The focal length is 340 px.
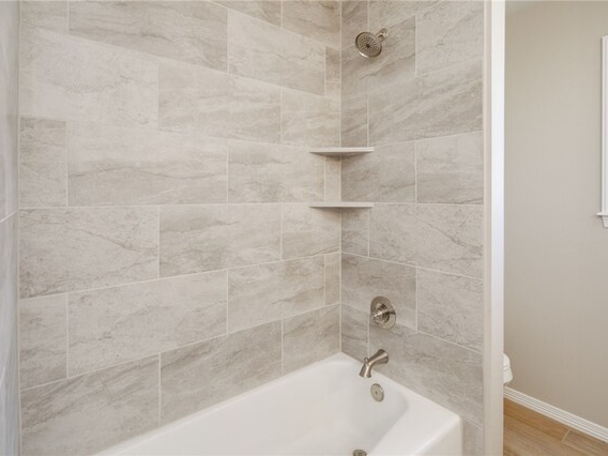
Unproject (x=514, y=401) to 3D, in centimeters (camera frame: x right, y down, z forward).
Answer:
(148, 122, 236)

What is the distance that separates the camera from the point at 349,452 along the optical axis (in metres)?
1.52

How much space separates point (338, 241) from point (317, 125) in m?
0.61

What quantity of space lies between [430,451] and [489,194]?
922 millimetres

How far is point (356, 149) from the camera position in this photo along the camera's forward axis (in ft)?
5.09

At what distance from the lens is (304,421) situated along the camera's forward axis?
1581mm

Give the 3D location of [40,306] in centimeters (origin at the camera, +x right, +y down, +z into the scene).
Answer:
(-81, 24, 102)

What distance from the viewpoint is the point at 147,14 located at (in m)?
1.19

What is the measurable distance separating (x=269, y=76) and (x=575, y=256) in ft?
6.86

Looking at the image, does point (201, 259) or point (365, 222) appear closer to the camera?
point (201, 259)

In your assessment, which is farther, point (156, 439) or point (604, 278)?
point (604, 278)

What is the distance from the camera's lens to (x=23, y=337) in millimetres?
999

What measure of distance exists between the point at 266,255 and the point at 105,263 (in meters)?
0.63

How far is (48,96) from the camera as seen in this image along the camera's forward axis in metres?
1.02

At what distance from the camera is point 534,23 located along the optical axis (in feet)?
7.27

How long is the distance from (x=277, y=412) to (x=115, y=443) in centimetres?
65

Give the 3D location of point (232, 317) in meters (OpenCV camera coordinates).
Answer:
(-0.30, 0.38, 1.42)

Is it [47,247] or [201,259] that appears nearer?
[47,247]

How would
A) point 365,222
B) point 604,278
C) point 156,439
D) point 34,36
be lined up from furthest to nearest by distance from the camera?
point 604,278, point 365,222, point 156,439, point 34,36

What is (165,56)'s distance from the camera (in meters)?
1.22

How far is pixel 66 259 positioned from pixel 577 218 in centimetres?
262

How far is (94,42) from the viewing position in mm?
1092

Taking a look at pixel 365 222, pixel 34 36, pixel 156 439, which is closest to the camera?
pixel 34 36
